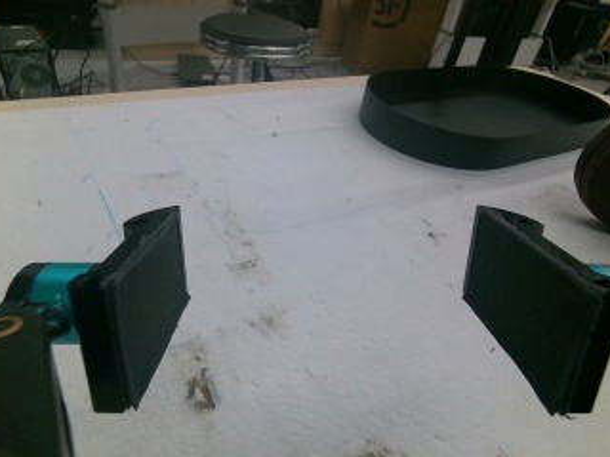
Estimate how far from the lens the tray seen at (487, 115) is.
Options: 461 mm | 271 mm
461 mm

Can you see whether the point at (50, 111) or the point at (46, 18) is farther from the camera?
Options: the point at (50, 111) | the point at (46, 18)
the point at (46, 18)

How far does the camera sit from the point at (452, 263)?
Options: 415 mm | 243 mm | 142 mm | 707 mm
243 mm

